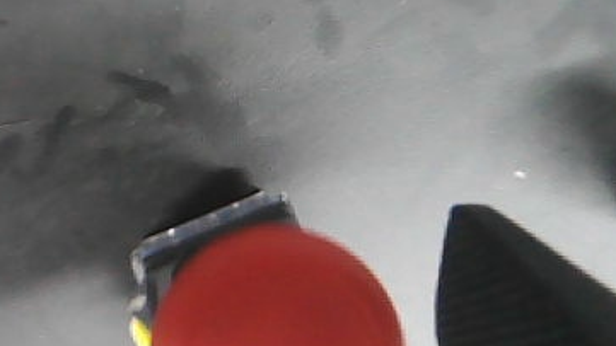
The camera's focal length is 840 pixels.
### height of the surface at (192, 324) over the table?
around 7.7 cm

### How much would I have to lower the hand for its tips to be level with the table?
around 8.4 cm

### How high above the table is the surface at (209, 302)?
around 7.7 cm

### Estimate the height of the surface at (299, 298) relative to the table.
around 7.8 cm

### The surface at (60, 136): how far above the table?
around 0.0 cm

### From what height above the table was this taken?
around 20.7 cm

